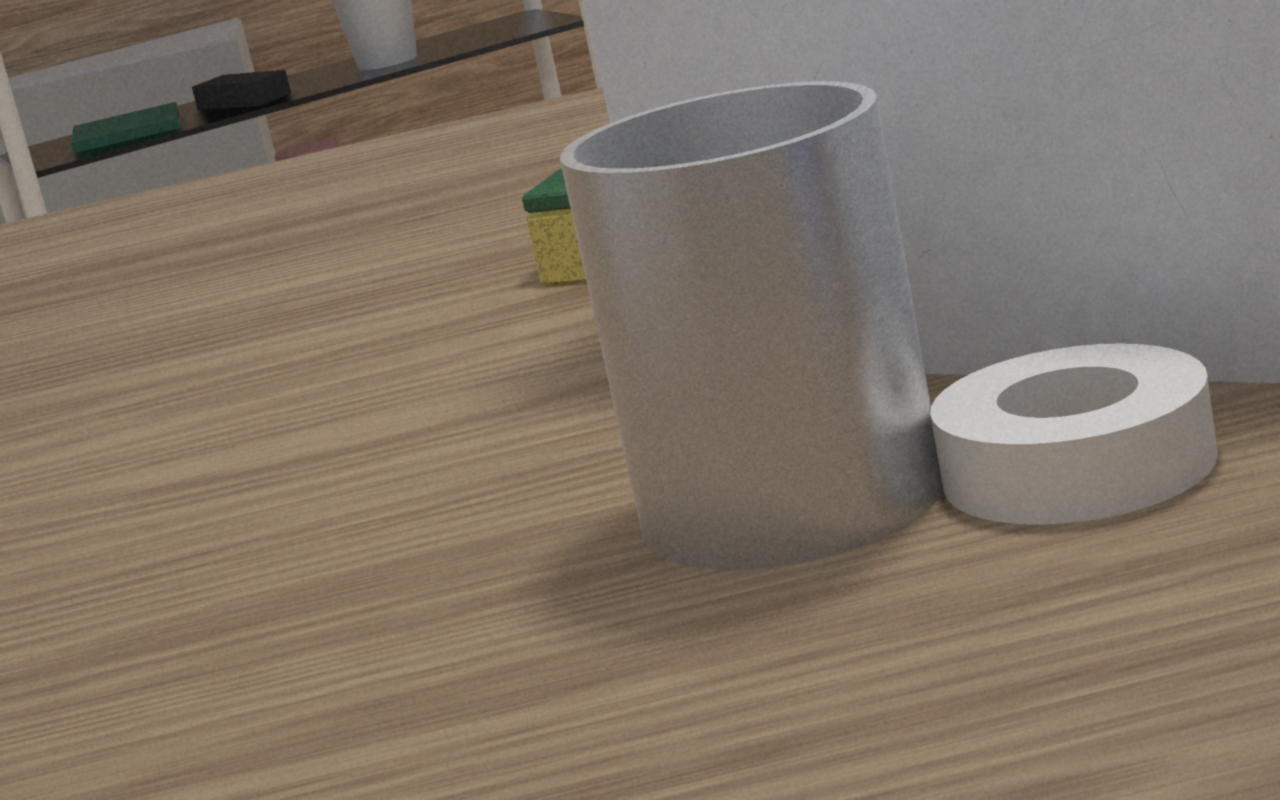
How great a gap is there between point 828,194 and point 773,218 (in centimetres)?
1.4

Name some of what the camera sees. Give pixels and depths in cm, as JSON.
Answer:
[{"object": "mug", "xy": [756, 323], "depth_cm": 50.6}]

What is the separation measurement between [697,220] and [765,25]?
13.2cm

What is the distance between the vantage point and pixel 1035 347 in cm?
60.4

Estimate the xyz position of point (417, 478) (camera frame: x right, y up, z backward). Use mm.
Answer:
(-59, -21, -630)

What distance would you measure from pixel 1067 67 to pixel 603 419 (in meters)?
0.160

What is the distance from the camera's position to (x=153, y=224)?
101.9 centimetres

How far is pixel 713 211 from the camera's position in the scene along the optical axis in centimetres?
49.8

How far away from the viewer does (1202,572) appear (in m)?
0.477

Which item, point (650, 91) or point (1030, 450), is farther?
point (650, 91)

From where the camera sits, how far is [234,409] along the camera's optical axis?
2.385 feet

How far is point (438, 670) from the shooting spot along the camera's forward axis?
508 millimetres

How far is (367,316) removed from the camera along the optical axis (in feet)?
2.624

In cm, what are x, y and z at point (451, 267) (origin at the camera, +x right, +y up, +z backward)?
(-6.7, 4.7, -84.0)

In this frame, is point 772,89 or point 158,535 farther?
point 158,535

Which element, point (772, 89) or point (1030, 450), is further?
point (772, 89)

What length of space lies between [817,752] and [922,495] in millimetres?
111

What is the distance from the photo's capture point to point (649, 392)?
1.713 feet
